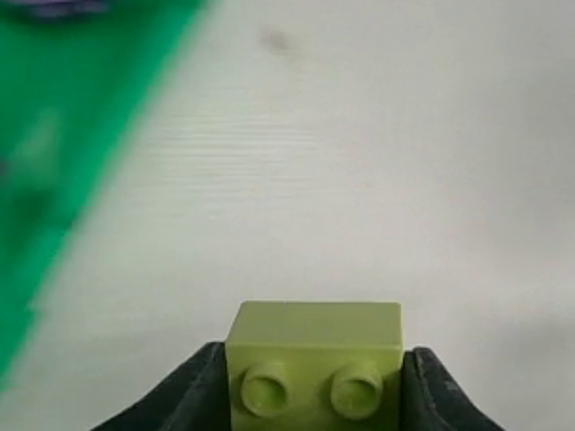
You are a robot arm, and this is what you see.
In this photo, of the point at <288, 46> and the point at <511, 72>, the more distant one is the point at <511, 72>.
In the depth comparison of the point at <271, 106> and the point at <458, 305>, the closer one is the point at <271, 106>.
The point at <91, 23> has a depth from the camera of 12.5 inches.
